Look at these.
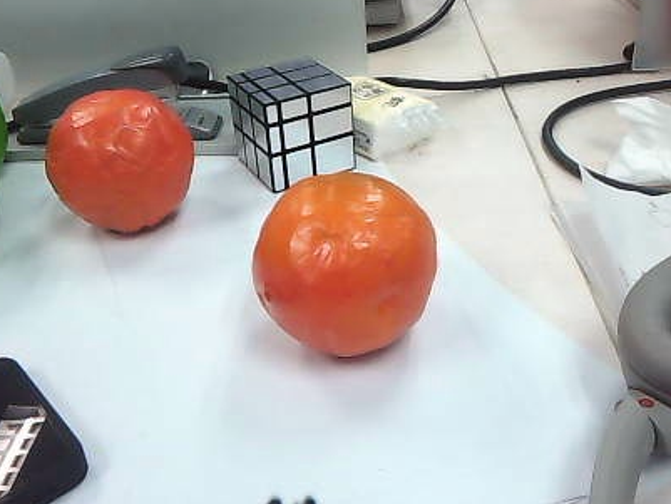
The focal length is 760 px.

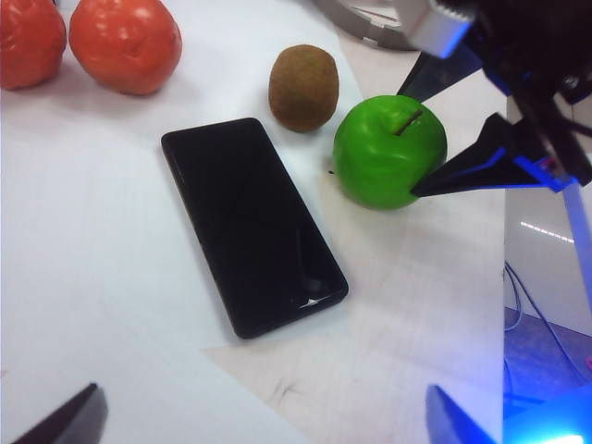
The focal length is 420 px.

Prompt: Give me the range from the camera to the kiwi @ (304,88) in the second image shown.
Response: 32.0 cm.

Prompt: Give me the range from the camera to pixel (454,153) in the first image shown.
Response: 48.6 cm.

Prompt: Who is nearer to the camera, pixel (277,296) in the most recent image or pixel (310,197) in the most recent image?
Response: Pixel (277,296) in the most recent image.

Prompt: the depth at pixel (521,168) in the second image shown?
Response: 24.1 cm.

